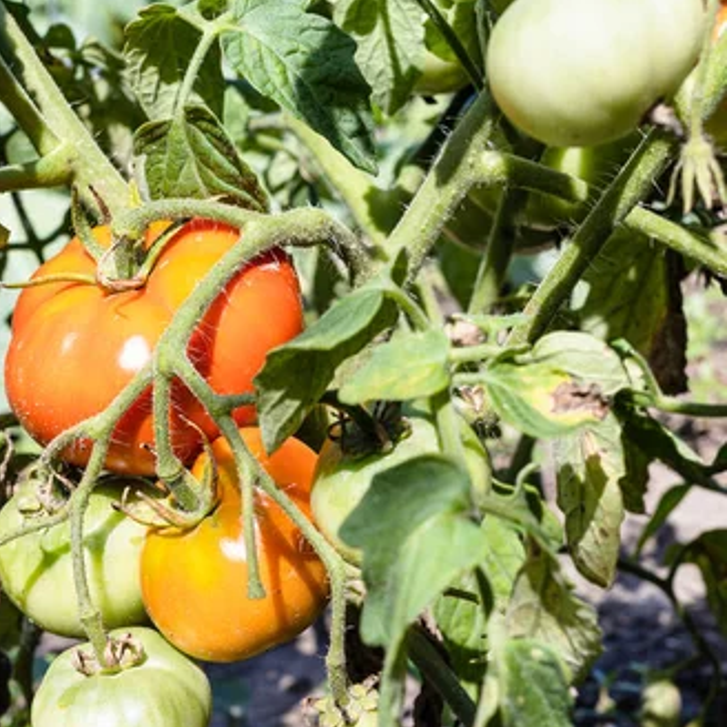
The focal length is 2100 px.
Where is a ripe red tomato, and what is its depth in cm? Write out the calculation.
Location: (127, 335)
Edges: (7, 391), (298, 282)
Size in the image = sqrt((298 - 7)^2 + (391 - 282)^2) = 311 px
Actual size ≈ 10.7 cm
Distance from the camera = focal length * actual size / size in the image = 2100 * 10.7 / 311 = 72.3 cm
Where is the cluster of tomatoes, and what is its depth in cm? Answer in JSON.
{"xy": [140, 553], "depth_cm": 75.0}
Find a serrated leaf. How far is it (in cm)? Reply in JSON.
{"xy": [408, 561], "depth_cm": 54.2}
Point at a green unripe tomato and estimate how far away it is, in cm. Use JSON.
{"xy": [597, 49], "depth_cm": 54.9}
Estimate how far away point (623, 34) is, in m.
0.550
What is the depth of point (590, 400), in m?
0.604
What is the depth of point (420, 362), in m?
0.577
